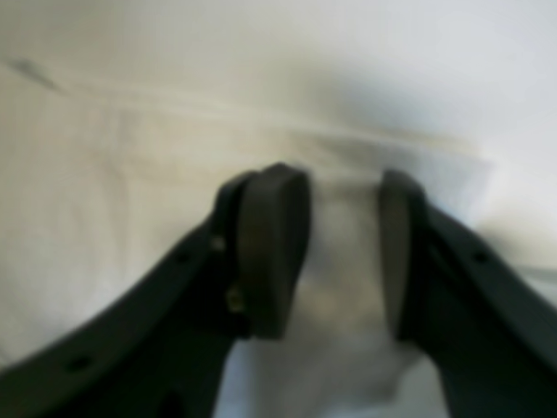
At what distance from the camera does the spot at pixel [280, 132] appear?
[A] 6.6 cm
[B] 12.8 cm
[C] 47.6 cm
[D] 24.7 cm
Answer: B
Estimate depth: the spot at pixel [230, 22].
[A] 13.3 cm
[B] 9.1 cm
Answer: A
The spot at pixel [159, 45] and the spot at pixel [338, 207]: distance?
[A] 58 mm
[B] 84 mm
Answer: B
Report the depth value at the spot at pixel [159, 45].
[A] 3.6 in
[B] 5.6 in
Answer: B
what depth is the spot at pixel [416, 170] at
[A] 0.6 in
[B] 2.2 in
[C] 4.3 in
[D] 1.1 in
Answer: C
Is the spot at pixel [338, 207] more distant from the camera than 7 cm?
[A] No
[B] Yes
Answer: B
